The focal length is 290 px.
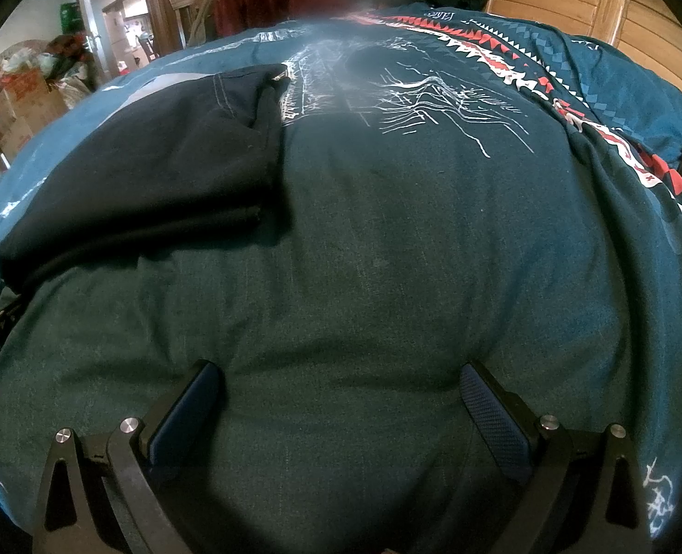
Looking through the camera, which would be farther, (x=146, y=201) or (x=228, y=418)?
(x=146, y=201)

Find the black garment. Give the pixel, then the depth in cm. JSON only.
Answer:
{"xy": [157, 169], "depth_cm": 12.4}

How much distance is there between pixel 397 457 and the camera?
0.260 feet

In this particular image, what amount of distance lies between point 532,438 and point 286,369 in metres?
0.084

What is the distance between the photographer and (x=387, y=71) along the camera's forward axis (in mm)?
227

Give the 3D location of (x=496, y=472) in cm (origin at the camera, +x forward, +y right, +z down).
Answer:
(7.1, 5.5, 6.8)

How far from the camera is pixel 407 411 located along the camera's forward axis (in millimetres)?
88

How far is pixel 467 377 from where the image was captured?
0.088 m

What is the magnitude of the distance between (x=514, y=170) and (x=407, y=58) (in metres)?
0.231

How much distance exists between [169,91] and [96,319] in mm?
229

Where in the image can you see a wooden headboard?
(573, 8)

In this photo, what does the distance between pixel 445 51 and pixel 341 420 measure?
454mm

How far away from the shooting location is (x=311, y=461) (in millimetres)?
78

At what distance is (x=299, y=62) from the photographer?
0.950ft

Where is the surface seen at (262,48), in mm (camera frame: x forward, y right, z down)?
(366, -136, -403)

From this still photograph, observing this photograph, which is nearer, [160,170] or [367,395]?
[367,395]

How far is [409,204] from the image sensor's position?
124 mm

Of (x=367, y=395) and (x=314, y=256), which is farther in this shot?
(x=314, y=256)

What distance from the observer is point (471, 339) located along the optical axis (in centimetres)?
9.5
